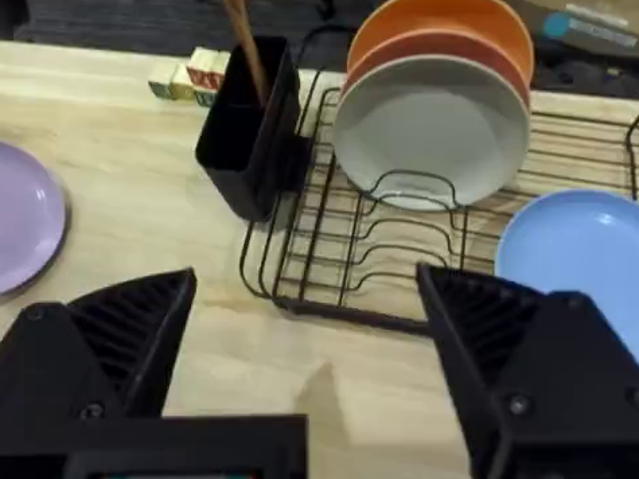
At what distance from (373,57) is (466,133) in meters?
0.114

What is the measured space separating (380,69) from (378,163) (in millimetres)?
116

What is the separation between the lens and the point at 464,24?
0.440 m

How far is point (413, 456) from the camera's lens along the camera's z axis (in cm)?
43.1

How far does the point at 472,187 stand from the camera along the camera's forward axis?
1.620 ft

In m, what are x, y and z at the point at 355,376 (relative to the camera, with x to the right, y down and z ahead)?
(0.033, 0.127, 0.460)

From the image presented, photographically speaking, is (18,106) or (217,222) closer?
(217,222)

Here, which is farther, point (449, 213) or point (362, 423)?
point (449, 213)

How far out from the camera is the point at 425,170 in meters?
0.498

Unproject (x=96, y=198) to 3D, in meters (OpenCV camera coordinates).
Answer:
(-0.255, -0.047, 0.550)

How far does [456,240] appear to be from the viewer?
1.678ft

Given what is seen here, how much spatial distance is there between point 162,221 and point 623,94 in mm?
1753

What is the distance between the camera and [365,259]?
50.7 centimetres

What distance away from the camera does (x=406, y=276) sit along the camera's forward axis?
0.498 m

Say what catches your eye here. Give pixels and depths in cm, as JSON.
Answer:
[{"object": "light blue plate", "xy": [596, 271], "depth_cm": 46.7}, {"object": "white plate", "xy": [428, 131], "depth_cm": 46.8}, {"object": "rack", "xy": [428, 252], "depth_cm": 50.6}, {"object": "orange plate", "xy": [441, 35], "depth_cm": 40.1}]

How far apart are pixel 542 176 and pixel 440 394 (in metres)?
0.260

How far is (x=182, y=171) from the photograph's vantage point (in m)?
0.560
